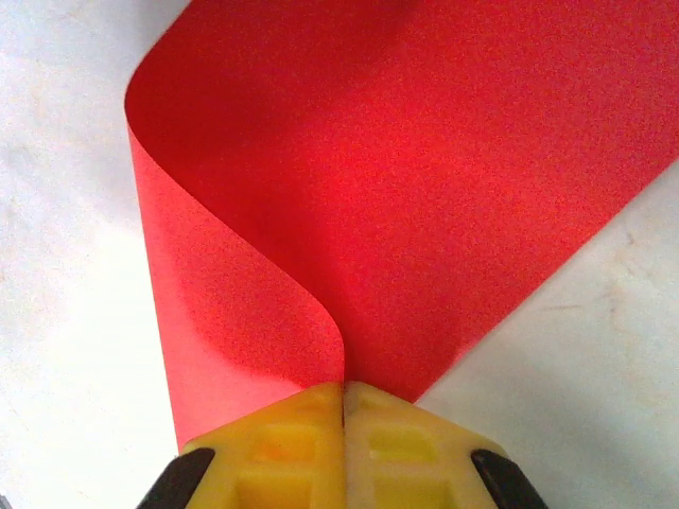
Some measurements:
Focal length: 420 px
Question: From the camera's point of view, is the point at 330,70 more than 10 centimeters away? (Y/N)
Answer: N

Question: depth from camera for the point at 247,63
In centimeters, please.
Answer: 9.7

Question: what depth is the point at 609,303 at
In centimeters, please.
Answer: 7.0

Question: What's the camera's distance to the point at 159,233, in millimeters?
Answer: 120

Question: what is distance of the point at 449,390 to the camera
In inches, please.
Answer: 3.4

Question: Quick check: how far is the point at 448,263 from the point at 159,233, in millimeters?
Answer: 83

